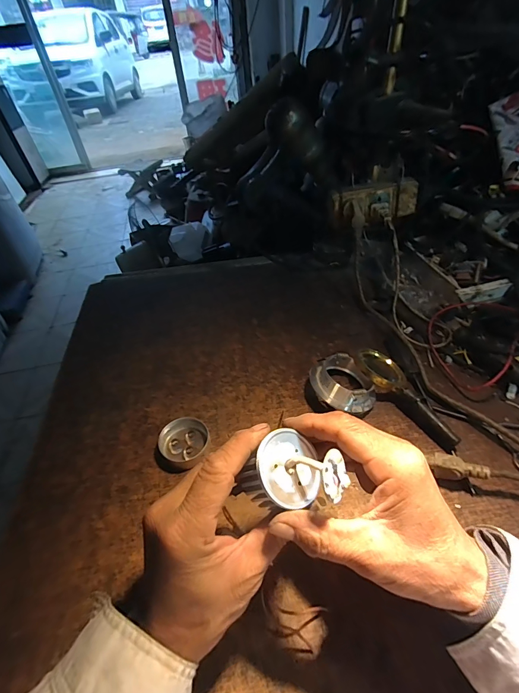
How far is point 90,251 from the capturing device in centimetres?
238.2

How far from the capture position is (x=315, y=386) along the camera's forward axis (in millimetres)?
415

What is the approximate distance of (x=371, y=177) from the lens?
0.558m

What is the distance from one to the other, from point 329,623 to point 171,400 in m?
0.275

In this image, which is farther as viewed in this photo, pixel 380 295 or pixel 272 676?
pixel 380 295

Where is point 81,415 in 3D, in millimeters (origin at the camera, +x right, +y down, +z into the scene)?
(-216, 83, 428)

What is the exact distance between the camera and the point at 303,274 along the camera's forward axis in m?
0.629

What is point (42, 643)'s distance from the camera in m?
0.273

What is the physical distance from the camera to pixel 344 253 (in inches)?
25.29

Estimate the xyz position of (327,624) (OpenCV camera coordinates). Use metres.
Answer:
(0.054, 0.219, 0.278)

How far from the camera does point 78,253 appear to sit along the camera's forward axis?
2.362 meters

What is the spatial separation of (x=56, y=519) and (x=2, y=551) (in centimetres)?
4.8

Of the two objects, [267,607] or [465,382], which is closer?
[267,607]

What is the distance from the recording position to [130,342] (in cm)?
51.6

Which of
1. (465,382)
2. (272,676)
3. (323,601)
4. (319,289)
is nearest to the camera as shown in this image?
(272,676)

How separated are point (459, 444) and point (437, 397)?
0.060 m

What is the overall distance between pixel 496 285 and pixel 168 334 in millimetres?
484

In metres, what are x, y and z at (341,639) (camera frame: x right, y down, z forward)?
(0.063, 0.226, 0.272)

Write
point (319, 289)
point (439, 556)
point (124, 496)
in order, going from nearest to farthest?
point (439, 556)
point (124, 496)
point (319, 289)

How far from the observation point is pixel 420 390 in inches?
16.91

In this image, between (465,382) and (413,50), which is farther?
(413,50)

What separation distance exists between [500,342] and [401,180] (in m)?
0.276

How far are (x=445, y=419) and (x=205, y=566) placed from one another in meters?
0.323
